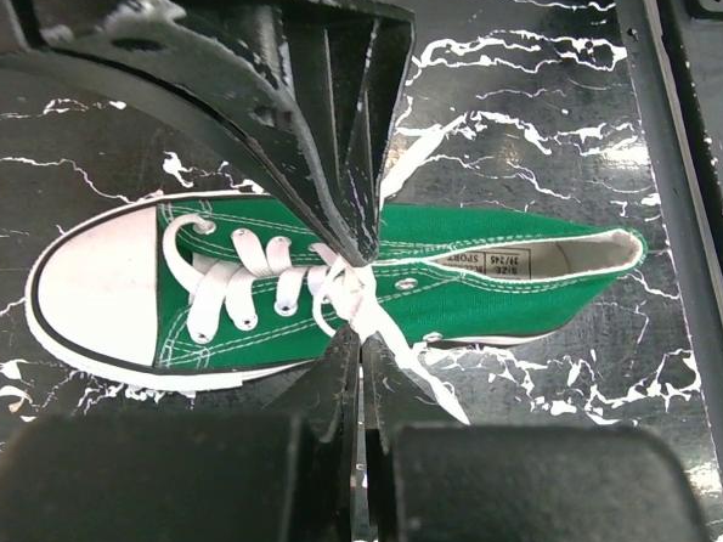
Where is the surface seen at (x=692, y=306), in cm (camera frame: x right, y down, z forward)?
(19.9, 2.2, 27.8)

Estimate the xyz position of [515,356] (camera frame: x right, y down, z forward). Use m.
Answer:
(0.084, 0.046, 0.254)

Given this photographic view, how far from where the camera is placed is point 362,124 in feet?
0.473

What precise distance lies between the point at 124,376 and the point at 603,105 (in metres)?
0.314

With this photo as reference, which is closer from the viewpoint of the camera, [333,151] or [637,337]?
[333,151]

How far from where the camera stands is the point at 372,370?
0.105 meters

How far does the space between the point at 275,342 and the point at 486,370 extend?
0.116m

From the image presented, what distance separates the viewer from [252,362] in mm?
204

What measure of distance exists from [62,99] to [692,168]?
1.250 feet

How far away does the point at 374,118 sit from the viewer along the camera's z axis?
15.1 cm

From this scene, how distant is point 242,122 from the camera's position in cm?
10.7

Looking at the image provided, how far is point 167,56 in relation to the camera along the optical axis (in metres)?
0.078

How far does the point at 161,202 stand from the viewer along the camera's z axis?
220mm

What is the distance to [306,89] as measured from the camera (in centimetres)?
12.0

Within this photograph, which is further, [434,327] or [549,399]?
[549,399]

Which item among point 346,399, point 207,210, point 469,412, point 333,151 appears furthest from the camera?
point 469,412

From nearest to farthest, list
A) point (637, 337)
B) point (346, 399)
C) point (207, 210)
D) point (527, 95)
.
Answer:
point (346, 399) → point (207, 210) → point (637, 337) → point (527, 95)

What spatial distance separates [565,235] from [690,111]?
0.192 metres

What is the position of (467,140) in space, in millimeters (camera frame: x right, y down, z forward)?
(63, -78, 282)

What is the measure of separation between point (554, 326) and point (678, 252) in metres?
0.127

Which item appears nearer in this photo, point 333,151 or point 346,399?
point 346,399

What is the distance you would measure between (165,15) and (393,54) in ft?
0.300

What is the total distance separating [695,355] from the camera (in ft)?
0.886
